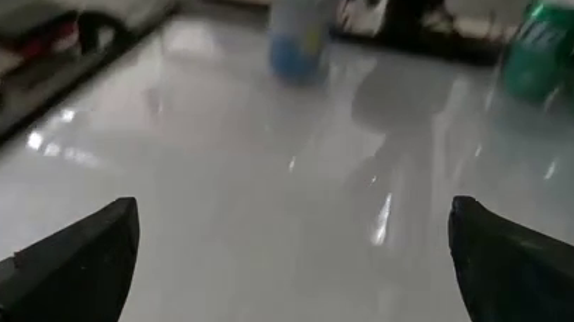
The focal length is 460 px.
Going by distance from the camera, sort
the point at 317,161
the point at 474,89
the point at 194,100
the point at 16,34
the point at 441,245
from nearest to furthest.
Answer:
1. the point at 441,245
2. the point at 317,161
3. the point at 194,100
4. the point at 474,89
5. the point at 16,34

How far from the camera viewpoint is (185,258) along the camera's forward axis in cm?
37.3

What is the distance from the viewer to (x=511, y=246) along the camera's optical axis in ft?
0.280

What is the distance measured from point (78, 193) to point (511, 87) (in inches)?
20.88

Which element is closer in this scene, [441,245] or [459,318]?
[459,318]

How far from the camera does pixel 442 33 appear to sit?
2.344 ft

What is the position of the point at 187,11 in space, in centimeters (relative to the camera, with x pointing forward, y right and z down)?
(75.6, -16.9, -25.4)

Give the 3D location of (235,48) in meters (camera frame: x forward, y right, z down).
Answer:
(0.677, -0.078, -0.169)

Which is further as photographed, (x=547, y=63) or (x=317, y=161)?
(x=547, y=63)

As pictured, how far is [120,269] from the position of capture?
9.3 centimetres

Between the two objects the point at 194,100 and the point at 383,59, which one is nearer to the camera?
the point at 194,100

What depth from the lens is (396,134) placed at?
53.4cm

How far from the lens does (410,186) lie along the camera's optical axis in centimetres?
46.5

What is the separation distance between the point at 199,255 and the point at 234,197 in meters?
0.074

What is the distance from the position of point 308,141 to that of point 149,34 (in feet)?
1.131

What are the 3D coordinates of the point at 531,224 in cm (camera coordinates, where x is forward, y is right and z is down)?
(43.6, 22.3, 5.8)

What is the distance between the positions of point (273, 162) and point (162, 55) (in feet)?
0.921

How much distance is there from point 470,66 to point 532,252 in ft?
2.162

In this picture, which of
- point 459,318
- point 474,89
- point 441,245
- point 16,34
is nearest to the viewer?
point 459,318

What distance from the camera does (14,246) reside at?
1.200ft

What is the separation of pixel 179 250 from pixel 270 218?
0.087 metres

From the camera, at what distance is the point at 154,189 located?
0.432 meters

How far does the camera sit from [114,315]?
3.61 inches
